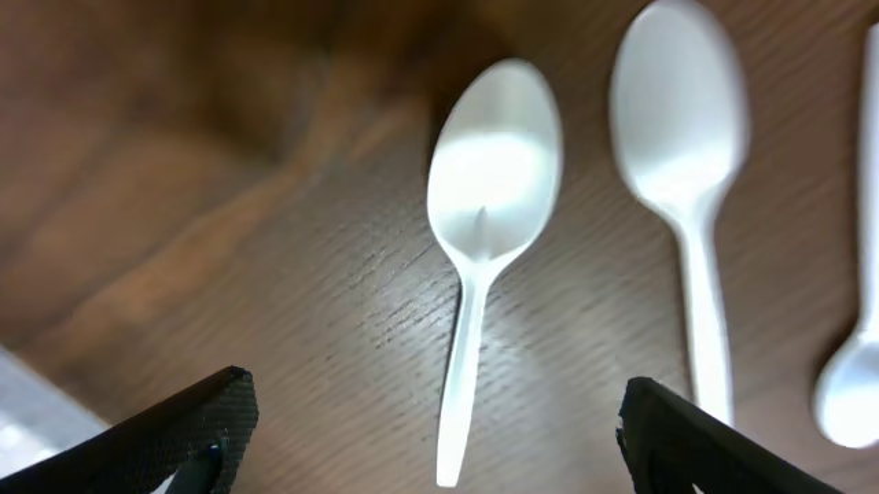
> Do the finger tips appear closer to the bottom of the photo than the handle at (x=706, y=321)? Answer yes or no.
Yes.
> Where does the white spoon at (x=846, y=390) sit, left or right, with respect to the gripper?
Right, I think.
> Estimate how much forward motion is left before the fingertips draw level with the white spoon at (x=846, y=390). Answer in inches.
2.6 in ahead.
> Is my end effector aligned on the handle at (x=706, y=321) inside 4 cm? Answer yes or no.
no
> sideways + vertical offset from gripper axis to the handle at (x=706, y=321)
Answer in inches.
It's 3.9 in right and 0.9 in down.
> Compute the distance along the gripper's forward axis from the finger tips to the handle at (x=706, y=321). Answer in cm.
The handle at (x=706, y=321): 6.6 cm.
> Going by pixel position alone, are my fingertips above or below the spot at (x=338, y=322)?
The fingertips appear below the spot at (x=338, y=322) in the photo.
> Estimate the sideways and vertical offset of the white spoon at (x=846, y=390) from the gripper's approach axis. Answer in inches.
Shift 6.4 in right and 2.1 in down.
